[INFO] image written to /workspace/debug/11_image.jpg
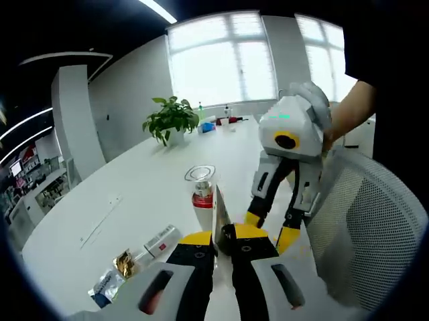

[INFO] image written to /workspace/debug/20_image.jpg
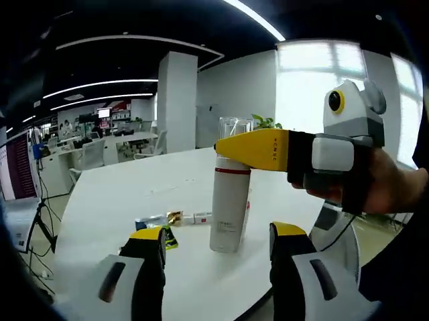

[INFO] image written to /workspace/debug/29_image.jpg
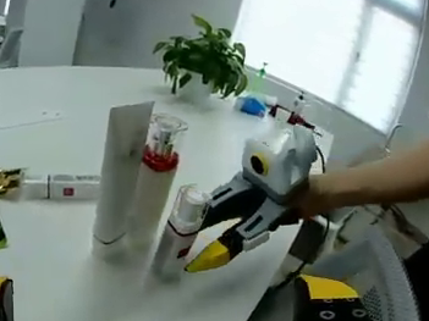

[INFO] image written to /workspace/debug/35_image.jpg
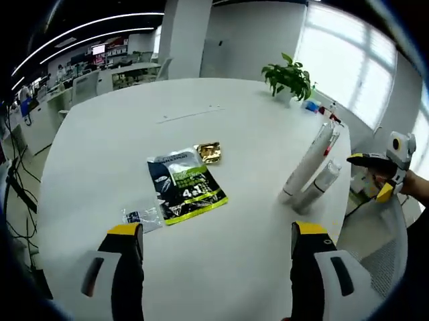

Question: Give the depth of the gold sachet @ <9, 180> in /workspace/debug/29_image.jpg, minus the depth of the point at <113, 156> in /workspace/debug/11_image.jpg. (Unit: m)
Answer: -2.72 metres

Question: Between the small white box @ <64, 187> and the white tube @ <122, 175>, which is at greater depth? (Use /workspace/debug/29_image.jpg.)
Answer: The small white box

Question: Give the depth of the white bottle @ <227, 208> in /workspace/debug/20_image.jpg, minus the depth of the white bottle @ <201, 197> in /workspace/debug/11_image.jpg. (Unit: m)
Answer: -0.09 metres

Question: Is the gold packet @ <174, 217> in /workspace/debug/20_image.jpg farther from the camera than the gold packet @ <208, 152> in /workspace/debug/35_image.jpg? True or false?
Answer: True

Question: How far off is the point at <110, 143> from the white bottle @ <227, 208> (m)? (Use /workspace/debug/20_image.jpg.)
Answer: ~2.59 metres

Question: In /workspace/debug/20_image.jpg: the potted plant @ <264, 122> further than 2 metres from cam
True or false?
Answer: False

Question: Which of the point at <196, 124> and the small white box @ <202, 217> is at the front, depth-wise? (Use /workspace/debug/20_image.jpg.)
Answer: The small white box @ <202, 217>

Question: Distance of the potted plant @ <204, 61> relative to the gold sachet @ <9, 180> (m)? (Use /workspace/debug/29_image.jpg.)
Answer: ~0.80 metres

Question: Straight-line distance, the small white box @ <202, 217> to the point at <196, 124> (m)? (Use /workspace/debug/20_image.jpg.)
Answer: ~4.08 metres

